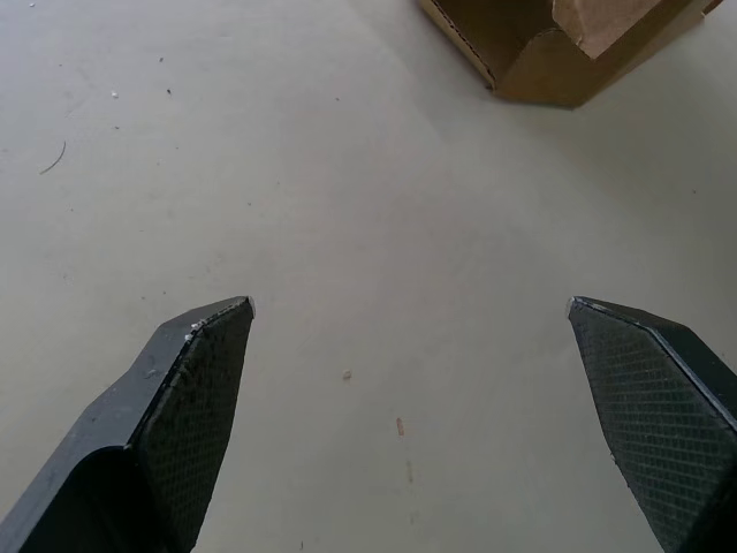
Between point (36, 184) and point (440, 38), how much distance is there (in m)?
0.16

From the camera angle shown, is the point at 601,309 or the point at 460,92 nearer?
the point at 601,309

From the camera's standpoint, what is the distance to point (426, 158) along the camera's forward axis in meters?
0.17

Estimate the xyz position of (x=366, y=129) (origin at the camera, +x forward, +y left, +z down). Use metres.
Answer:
(0.169, 0.001, -0.054)

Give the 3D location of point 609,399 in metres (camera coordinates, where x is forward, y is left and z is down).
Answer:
(0.084, -0.045, 0.023)

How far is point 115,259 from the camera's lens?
130 millimetres

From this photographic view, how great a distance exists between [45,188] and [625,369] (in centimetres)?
15.8

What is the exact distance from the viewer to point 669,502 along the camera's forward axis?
2.58 inches

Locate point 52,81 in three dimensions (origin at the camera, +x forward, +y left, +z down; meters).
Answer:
(0.149, 0.105, -0.064)

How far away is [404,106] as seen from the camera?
17.7cm

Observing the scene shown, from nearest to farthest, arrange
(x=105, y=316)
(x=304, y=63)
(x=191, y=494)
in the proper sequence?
1. (x=191, y=494)
2. (x=105, y=316)
3. (x=304, y=63)

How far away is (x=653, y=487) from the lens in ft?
0.23

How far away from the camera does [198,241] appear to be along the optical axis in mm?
138

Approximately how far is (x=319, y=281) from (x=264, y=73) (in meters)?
0.09

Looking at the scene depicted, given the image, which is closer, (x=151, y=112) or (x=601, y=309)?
(x=601, y=309)

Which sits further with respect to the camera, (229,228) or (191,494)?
(229,228)

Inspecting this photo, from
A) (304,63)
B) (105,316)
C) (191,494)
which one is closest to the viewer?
(191,494)

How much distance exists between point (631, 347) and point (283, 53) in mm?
158

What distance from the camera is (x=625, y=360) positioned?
0.08m

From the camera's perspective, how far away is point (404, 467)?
0.12m

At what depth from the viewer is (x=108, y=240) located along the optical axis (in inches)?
5.21

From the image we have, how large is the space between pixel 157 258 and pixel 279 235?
3.7 cm
